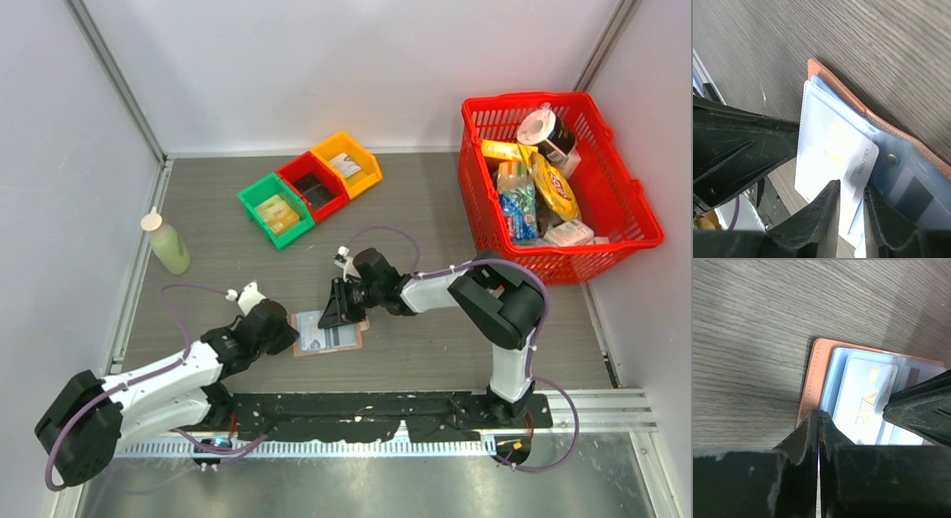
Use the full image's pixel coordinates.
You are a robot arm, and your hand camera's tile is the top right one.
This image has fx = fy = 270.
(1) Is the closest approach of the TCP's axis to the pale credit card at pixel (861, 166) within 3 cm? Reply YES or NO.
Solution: YES.
